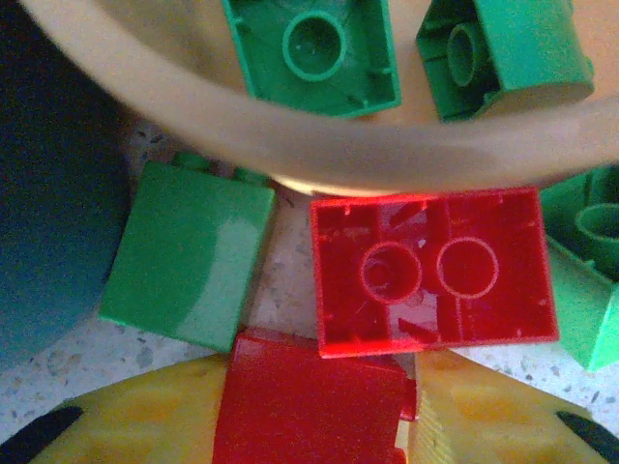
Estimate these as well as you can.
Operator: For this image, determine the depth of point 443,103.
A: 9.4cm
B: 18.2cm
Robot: A
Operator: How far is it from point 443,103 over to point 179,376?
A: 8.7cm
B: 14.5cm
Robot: A
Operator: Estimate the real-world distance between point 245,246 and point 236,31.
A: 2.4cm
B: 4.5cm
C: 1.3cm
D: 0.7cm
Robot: B
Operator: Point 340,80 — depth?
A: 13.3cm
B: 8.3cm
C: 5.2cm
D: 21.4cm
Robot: B
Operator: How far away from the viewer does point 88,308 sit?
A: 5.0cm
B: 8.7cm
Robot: B
